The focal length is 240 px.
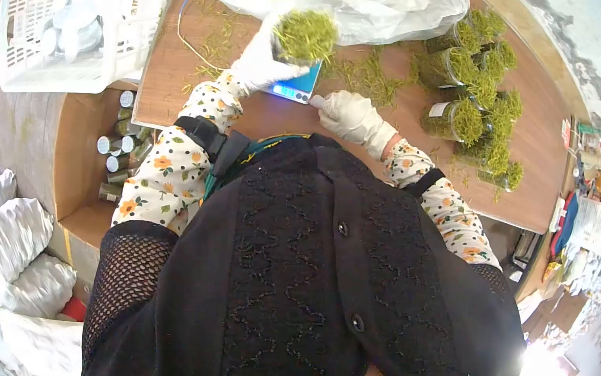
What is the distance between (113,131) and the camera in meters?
0.962

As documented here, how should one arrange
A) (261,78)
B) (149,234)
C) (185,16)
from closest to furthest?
(149,234)
(261,78)
(185,16)

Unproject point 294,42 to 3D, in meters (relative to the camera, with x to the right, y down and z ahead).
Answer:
(-0.007, -0.201, 0.295)

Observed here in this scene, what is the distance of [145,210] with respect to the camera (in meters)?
0.211

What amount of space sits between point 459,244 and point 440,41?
1.533ft

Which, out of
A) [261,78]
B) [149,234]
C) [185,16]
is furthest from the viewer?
[185,16]

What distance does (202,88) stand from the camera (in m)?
0.305

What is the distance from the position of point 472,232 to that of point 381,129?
22.0 centimetres

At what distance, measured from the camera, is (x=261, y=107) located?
0.463 meters

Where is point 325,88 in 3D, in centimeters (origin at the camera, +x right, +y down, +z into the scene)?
(5.2, -20.6, 47.3)

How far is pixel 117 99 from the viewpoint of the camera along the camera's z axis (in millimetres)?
897

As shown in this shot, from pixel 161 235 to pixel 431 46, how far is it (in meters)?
0.657

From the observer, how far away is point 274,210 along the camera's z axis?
17.8 centimetres

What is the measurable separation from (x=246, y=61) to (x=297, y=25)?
9.1 cm

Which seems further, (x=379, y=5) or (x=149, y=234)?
(x=379, y=5)

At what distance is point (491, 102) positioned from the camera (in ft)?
1.296

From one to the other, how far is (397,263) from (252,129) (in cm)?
38.6

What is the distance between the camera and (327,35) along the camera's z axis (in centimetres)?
29.7

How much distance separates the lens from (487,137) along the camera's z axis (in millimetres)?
448

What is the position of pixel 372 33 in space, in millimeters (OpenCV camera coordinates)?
(131, -276, 363)

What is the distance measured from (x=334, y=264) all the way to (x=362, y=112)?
31.0 centimetres

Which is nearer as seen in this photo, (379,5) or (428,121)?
(379,5)

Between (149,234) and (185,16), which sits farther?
(185,16)
